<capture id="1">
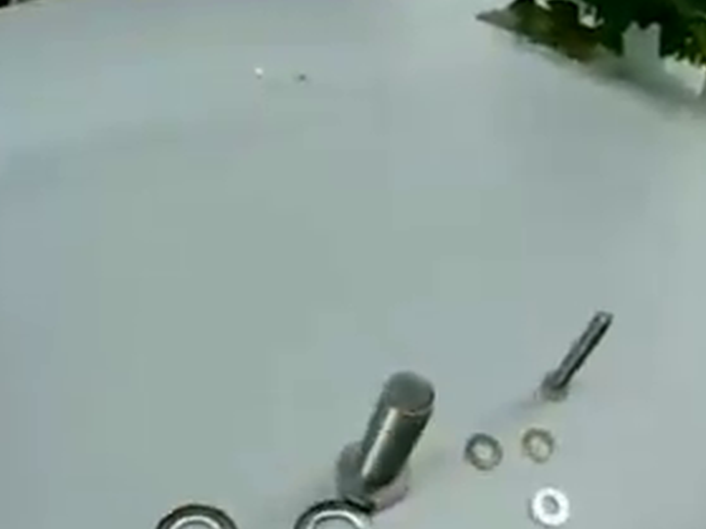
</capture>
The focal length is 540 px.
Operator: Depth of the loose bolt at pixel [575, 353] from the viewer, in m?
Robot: around 0.256 m
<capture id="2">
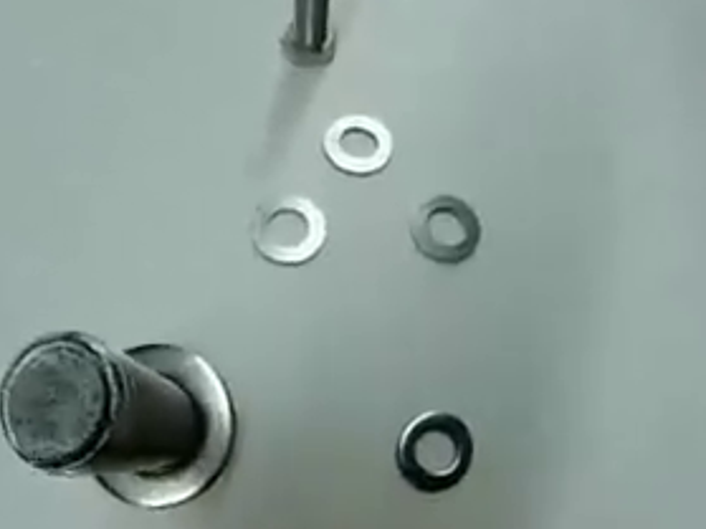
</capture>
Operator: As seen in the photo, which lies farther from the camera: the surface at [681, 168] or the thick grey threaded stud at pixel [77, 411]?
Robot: the surface at [681, 168]
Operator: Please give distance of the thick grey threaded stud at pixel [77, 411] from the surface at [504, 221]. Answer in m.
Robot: around 0.125 m
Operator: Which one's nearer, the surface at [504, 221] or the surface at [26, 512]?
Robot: the surface at [26, 512]
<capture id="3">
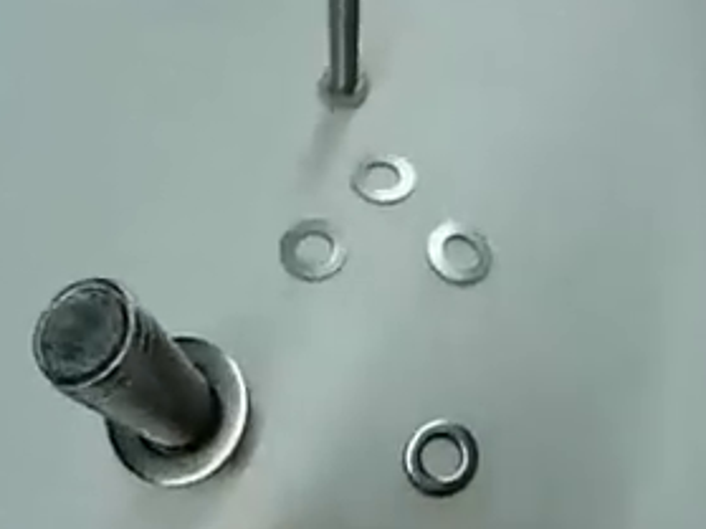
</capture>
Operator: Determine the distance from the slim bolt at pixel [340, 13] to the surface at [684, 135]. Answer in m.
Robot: around 0.149 m
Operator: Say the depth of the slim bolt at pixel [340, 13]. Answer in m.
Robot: around 0.151 m
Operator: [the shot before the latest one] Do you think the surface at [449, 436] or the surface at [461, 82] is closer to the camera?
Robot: the surface at [449, 436]
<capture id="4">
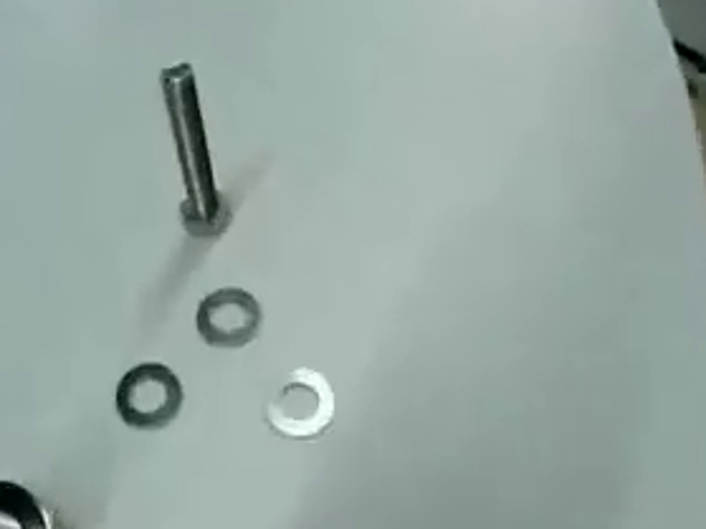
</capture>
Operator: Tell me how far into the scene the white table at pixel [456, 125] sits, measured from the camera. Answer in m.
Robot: around 0.218 m
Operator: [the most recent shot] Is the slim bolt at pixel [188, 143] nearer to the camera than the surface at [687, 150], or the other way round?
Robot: the slim bolt at pixel [188, 143]
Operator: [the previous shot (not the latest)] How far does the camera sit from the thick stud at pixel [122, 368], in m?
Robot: around 0.071 m
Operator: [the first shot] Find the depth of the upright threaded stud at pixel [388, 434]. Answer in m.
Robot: around 0.182 m
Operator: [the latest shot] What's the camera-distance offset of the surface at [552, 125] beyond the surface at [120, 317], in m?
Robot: around 0.075 m
